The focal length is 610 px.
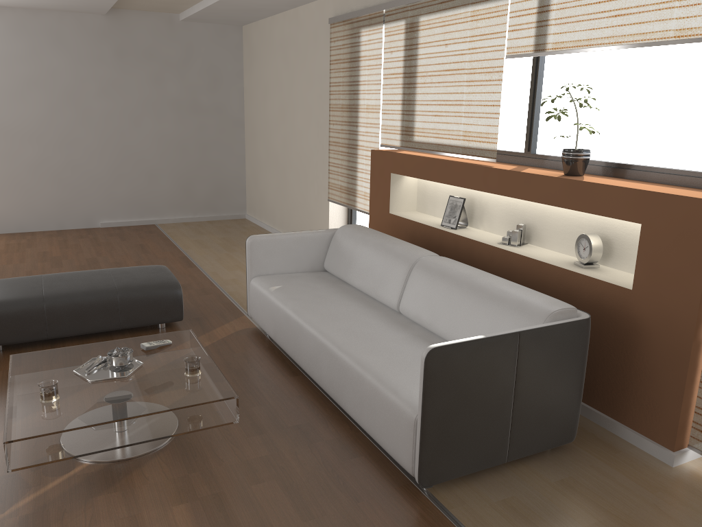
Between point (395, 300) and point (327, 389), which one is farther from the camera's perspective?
point (395, 300)

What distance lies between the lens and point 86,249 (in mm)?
6487

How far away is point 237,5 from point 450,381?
515 cm

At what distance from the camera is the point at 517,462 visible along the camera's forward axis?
2.74 meters

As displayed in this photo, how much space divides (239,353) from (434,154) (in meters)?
2.04

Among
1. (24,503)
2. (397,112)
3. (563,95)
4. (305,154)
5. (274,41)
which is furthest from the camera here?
(274,41)

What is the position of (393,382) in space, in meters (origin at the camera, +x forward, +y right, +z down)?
(2.64, 0.19, 0.52)

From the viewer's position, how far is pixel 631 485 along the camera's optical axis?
102 inches

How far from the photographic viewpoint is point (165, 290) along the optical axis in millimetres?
4144

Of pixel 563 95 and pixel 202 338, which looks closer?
pixel 563 95

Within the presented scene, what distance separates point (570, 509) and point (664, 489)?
471mm

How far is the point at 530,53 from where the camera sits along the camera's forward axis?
3392 mm

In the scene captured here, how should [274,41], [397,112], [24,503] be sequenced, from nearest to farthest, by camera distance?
[24,503] < [397,112] < [274,41]

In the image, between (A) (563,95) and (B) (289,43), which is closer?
(A) (563,95)

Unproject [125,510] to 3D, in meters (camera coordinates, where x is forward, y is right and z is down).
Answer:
(2.36, -0.87, 0.96)

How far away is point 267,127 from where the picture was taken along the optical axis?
7.40 metres

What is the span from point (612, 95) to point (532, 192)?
2.14ft

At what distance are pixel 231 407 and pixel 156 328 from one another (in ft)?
5.69

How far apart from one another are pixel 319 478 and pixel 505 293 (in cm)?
120

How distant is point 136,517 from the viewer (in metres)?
2.32

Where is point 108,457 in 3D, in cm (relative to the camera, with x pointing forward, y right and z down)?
(269, -107, 86)

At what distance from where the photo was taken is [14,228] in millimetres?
7203

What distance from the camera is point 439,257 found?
3.51 meters
